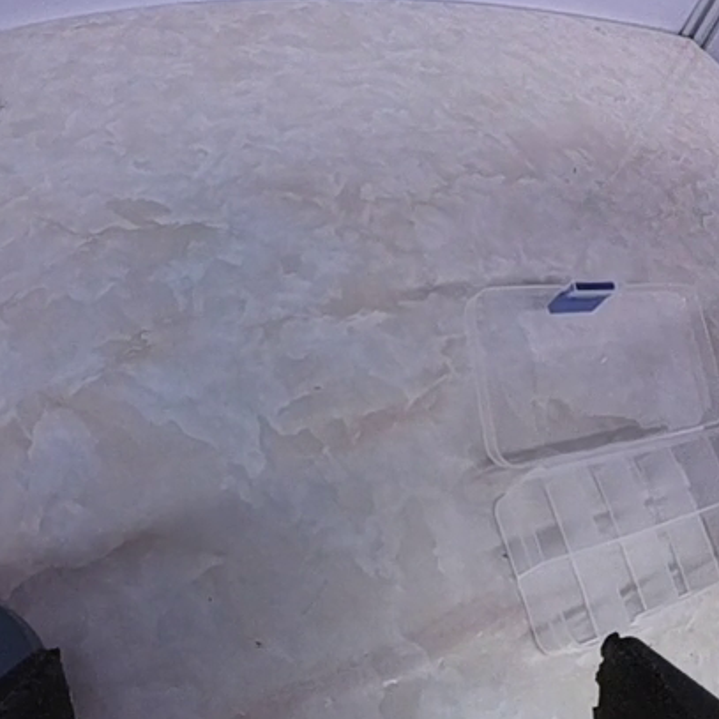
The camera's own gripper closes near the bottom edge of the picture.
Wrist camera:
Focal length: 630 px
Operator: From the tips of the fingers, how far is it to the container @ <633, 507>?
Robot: 7.1 inches
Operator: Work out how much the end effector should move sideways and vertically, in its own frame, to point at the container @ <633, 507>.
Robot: right: 4.8 inches; down: 2.4 inches
